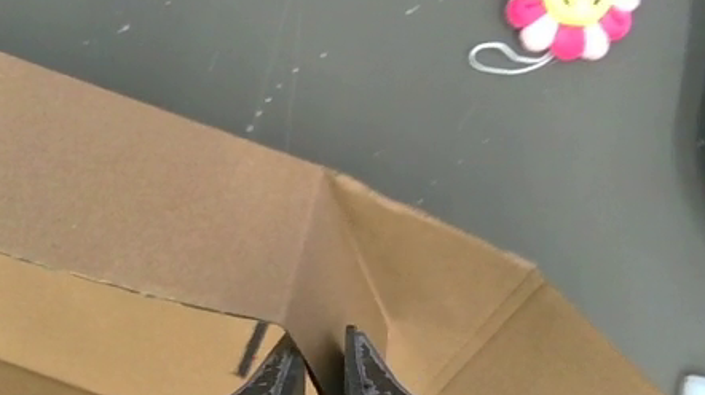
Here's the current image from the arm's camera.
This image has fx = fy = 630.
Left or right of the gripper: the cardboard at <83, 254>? left
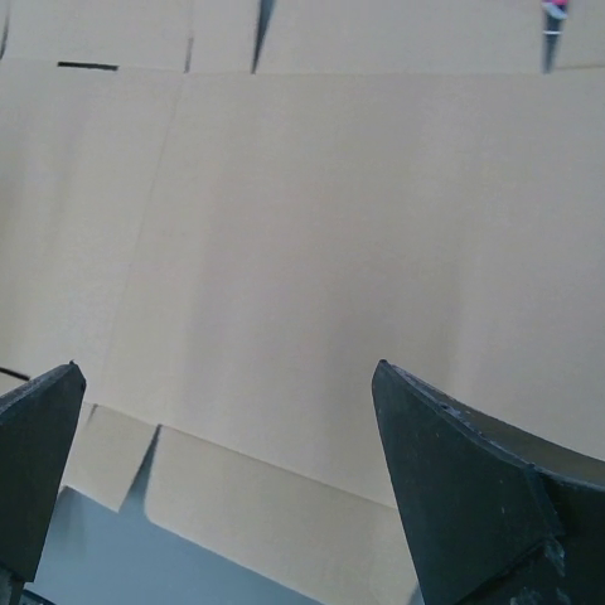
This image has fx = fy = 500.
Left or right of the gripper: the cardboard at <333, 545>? right
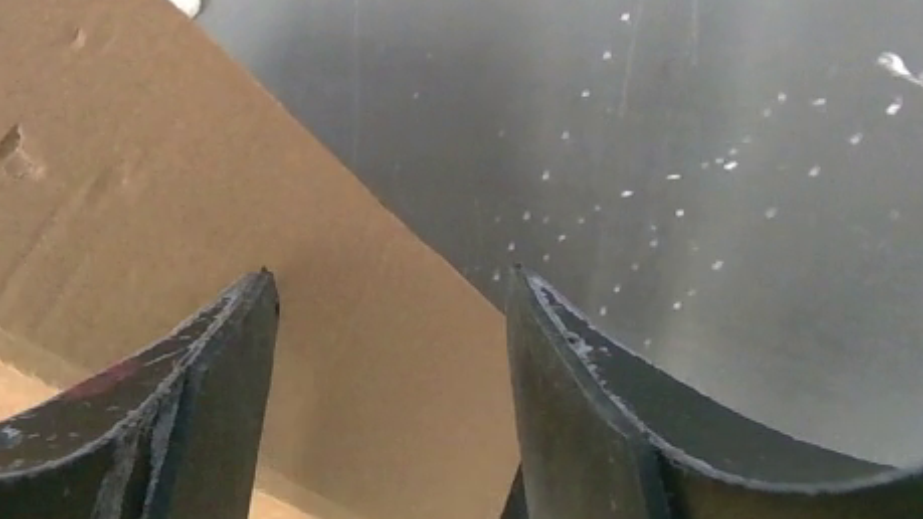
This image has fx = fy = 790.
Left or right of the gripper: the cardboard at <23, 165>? left
